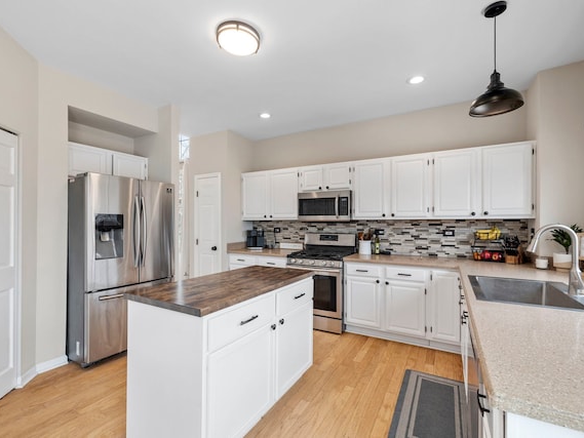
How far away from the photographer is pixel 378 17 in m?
1.97

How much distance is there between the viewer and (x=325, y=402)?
2.13m

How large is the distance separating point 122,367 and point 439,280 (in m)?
3.23

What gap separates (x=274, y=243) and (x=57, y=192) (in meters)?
2.90

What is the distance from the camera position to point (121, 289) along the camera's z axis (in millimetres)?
2873

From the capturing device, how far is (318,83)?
2.95m

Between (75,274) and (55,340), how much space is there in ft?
2.07

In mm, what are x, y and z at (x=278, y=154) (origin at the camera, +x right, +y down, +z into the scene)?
(-227, -1085, 4776)

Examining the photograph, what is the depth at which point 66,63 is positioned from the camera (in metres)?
2.56

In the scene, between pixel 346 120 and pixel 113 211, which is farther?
pixel 346 120

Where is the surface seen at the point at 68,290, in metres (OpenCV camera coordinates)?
(-2.17, 0.70, 2.75)

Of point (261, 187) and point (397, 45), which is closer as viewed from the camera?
point (397, 45)

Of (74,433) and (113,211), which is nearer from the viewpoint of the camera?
(74,433)

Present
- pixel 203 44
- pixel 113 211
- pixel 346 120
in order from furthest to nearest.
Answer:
pixel 346 120, pixel 113 211, pixel 203 44

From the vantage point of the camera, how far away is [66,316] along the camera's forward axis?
274 centimetres

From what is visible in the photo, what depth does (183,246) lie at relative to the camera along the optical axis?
513 centimetres

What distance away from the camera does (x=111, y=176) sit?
9.12ft

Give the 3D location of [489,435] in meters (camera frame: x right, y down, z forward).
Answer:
(0.62, 0.68, 0.90)

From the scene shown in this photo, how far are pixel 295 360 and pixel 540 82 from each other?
3329 millimetres

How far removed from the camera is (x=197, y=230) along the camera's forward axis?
472 cm

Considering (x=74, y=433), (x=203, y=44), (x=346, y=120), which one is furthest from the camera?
(x=346, y=120)

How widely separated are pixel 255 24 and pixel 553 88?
2.72m

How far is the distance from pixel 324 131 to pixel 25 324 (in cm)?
405
